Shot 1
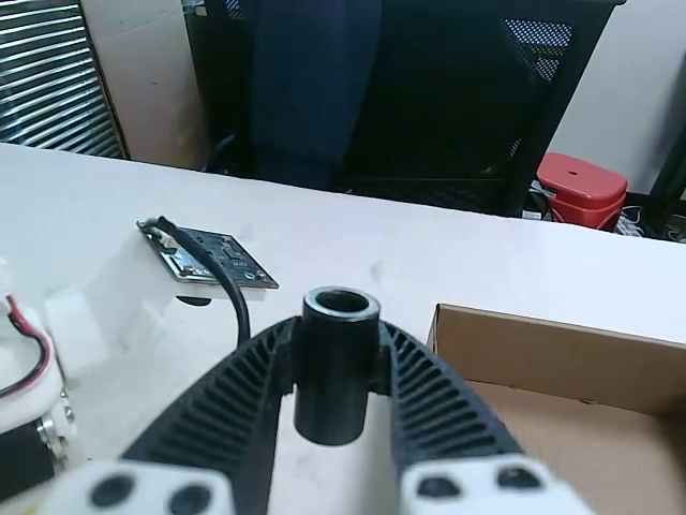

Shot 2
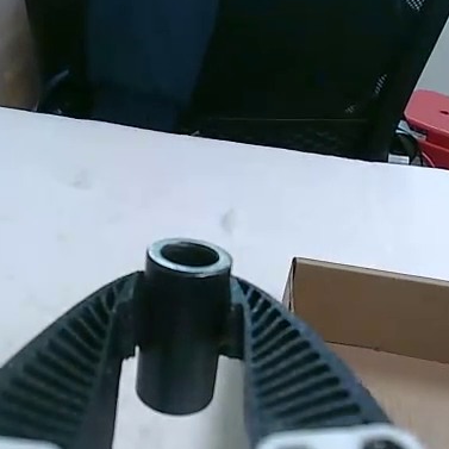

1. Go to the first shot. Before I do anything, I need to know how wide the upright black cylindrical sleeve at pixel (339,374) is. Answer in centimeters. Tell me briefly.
Just about 2.3 centimetres.
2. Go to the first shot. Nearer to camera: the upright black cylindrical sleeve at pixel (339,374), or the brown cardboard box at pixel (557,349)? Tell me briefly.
The nearer one is the upright black cylindrical sleeve.
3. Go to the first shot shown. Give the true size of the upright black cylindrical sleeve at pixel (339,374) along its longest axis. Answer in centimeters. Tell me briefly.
Estimated 4.4 centimetres.
